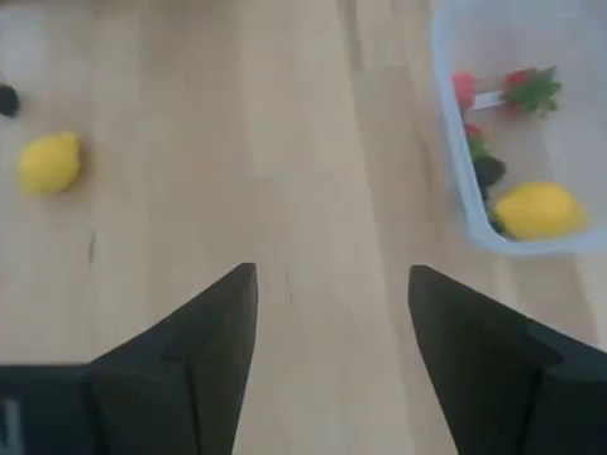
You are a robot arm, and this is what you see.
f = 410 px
**Which way should the camera pan to push the yellow lemon at (49, 157) out of the frame as quickly as possible: right or left?**
right

**In the camera image, which one lacks the other on its left side: the yellow lemon at (49, 157) or the strawberry at (530, 87)?**
the yellow lemon

